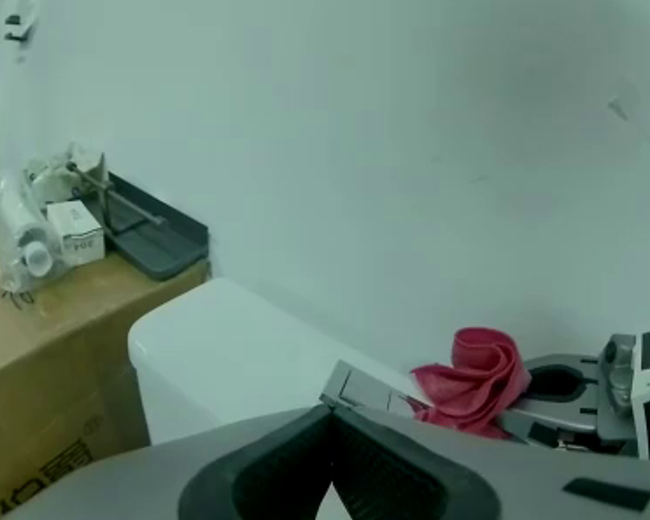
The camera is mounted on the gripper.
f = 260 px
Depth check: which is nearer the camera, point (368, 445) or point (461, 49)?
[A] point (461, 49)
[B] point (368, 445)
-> [B]
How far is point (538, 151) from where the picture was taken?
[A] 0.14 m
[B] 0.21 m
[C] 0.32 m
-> [B]
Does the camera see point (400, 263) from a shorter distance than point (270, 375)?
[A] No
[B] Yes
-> [A]
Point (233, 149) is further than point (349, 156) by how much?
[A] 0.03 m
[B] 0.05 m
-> [B]
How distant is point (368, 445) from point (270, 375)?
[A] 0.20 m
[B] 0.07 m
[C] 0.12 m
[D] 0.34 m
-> [C]
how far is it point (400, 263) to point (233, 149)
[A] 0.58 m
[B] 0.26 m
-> [B]
